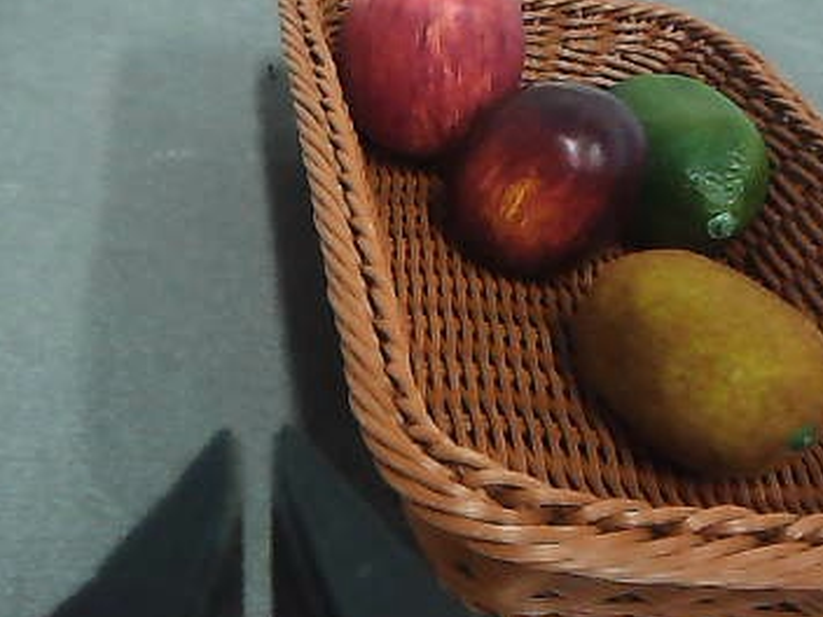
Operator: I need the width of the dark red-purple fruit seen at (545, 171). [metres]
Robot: Just about 0.068 metres.
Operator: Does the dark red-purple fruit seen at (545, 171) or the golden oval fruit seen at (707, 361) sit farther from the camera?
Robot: The dark red-purple fruit is more distant.
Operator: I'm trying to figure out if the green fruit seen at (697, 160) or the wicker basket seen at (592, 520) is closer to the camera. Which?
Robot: It's the wicker basket.
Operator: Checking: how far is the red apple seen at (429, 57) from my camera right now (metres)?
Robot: It's 0.367 metres away.
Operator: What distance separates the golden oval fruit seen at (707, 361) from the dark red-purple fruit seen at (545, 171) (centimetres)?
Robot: The distance is about 8.2 centimetres.
